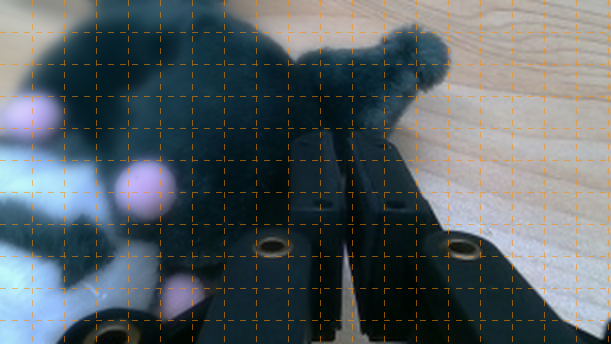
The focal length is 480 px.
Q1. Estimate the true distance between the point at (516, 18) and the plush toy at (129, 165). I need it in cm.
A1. 14.4 cm

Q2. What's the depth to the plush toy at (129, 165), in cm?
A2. 8.4 cm

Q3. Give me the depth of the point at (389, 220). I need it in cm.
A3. 7.5 cm

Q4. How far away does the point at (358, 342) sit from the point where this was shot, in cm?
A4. 11.3 cm

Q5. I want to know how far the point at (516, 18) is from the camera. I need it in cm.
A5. 16.8 cm

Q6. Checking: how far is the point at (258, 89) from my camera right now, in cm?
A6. 9.6 cm

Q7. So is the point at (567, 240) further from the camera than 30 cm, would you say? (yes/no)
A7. No

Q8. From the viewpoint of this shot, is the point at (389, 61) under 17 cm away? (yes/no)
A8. Yes

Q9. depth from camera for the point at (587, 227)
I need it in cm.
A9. 12.7 cm

